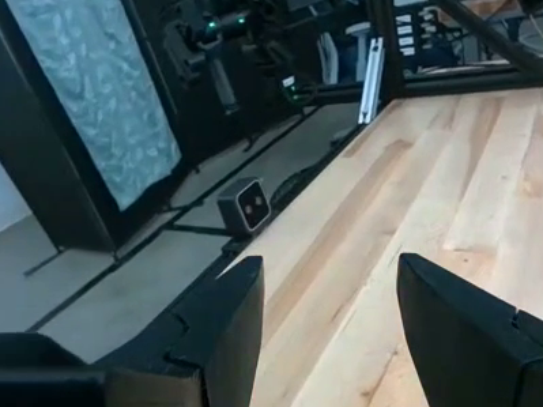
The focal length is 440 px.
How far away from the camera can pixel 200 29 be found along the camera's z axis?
779 mm

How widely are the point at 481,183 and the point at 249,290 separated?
41.4 centimetres

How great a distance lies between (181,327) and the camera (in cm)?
7.0

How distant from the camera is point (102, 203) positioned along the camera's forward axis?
2.103m

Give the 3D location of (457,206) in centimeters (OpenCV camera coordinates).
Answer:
(17.9, 0.3, 41.3)

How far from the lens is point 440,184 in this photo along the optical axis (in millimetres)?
458

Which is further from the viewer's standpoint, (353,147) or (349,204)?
(353,147)

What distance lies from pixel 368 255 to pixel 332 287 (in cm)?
4.9

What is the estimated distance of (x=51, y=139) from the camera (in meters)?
1.930

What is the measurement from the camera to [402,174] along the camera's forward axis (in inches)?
19.73

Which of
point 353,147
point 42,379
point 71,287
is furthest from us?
point 71,287

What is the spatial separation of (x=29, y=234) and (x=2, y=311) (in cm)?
79.0

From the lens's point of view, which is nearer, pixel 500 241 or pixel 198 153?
pixel 500 241

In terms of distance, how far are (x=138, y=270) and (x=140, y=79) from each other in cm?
100.9

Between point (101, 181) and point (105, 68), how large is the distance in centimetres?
54.2

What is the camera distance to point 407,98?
2.431 ft

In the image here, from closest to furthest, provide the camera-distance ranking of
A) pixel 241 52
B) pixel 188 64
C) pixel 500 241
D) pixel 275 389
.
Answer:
pixel 275 389
pixel 500 241
pixel 188 64
pixel 241 52

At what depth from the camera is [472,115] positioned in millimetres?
601

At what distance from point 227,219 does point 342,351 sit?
0.656ft

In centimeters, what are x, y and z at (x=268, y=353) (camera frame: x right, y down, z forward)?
(-0.2, 11.0, 32.6)

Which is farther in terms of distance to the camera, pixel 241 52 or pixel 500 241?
pixel 241 52

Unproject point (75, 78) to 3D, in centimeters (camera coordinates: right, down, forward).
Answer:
(-86.6, -55.6, 201.0)

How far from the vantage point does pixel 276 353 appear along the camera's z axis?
0.323 metres
